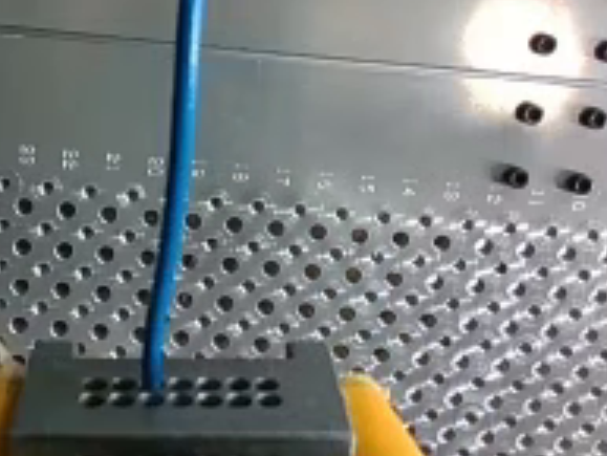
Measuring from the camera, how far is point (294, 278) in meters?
0.461

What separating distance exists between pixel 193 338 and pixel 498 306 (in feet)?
0.492

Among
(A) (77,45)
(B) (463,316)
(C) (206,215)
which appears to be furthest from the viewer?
(B) (463,316)

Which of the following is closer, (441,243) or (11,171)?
(11,171)

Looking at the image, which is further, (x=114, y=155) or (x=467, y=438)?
(x=467, y=438)

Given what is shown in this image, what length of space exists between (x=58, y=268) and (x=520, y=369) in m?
0.235

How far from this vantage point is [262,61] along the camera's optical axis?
0.431 metres

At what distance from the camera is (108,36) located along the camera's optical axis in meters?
0.418

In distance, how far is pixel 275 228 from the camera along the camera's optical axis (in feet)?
1.493

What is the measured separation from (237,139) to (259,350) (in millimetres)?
107

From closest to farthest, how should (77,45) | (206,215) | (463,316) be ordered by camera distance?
1. (77,45)
2. (206,215)
3. (463,316)

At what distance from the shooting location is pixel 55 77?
1.375 ft

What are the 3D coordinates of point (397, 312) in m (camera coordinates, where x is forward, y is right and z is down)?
(0.473, 0.046, 0.042)

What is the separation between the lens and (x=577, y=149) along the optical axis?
0.464 m

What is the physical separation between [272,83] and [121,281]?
0.118 m

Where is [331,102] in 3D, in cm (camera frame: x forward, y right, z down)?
(44.1, 1.2, -5.7)

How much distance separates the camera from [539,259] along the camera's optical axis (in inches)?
18.75

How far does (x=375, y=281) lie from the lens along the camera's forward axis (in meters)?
0.467

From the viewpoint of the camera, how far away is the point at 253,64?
431 millimetres

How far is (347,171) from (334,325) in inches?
3.03

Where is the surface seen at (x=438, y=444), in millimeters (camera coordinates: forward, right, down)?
(497, 69, 111)

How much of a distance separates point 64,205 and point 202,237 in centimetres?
6.8

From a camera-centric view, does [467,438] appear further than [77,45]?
Yes
